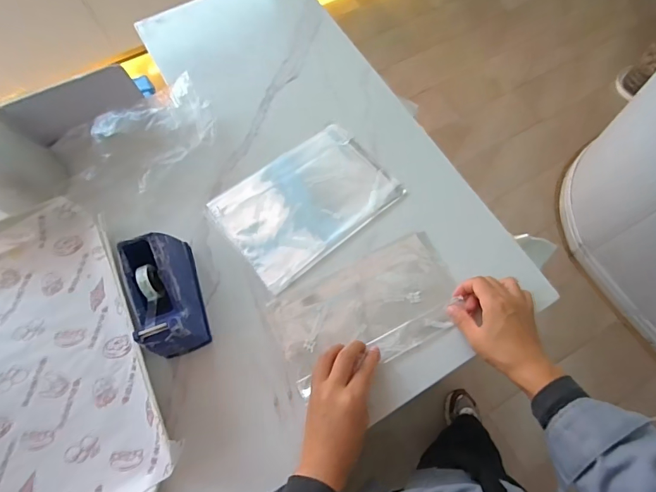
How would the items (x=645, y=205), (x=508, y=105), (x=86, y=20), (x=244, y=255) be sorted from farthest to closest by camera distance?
1. (x=508, y=105)
2. (x=86, y=20)
3. (x=645, y=205)
4. (x=244, y=255)

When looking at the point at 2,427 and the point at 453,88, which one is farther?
the point at 453,88

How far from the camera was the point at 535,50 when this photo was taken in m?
1.79

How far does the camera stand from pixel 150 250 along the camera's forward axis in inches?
18.08

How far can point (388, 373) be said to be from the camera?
47.0 centimetres

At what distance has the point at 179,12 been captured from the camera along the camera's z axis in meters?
0.72

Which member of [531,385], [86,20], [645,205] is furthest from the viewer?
[86,20]

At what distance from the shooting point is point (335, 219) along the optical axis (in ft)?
1.76

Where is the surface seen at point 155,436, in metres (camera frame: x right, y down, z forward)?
(-0.186, 0.209, 0.454)

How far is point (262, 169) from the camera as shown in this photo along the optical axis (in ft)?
1.94

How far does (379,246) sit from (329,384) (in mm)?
195

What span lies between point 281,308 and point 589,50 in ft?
6.62

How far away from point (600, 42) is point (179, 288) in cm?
214.8

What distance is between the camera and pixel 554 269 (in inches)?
58.55

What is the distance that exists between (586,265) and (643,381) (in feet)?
1.44

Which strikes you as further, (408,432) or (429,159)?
(408,432)

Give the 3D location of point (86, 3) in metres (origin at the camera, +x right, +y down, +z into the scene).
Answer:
(-0.810, -0.822, 1.429)

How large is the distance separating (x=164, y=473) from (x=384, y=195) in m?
0.42

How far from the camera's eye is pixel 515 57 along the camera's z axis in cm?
176.2

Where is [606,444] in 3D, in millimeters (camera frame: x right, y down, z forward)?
(240, 171, 318)

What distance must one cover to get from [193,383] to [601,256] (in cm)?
141.2

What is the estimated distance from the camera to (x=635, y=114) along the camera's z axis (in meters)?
1.13

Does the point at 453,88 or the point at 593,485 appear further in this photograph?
the point at 453,88
